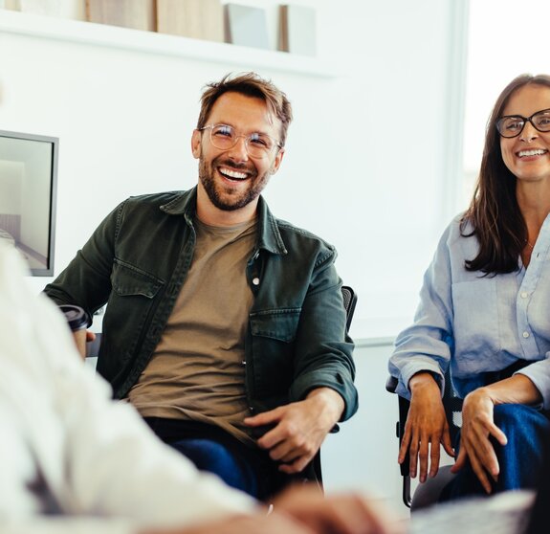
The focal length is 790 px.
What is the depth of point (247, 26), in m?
3.096
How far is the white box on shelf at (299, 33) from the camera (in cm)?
323.2
